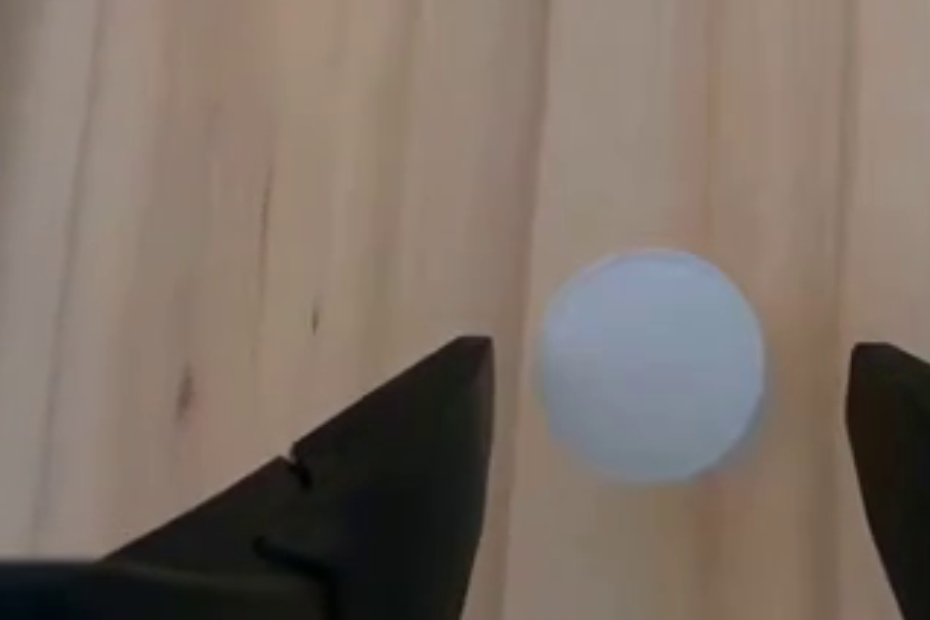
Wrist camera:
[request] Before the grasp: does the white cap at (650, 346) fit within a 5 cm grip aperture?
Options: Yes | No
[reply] Yes
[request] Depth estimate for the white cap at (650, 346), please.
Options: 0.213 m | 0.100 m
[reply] 0.100 m
